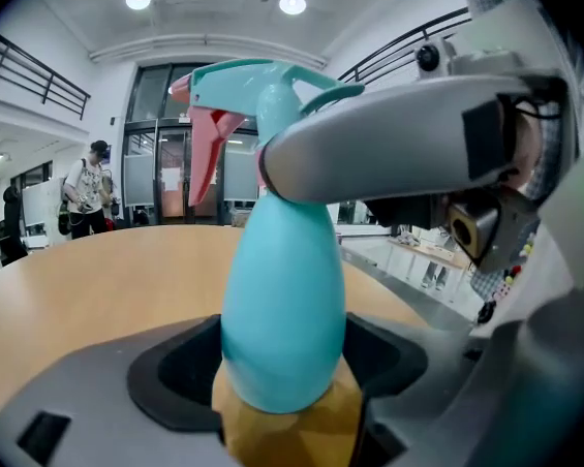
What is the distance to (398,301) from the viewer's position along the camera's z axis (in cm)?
21.6

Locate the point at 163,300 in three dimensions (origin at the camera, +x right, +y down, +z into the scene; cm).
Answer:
(-17.7, 9.3, 16.5)

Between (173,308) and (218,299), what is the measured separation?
63mm

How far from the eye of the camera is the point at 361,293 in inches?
9.22

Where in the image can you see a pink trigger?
[205, 153]

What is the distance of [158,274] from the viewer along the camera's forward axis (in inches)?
8.74

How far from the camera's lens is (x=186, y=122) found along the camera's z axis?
2.082 meters

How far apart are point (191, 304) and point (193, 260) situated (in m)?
0.154

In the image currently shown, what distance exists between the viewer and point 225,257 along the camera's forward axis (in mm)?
336

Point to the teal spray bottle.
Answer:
(284, 306)

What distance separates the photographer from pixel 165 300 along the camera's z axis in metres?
0.167

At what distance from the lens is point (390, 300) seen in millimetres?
218

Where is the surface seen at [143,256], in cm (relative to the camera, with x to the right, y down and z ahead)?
(-35.2, 5.3, 27.6)

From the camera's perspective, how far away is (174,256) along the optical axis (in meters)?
0.302

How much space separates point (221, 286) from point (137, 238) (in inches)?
17.51
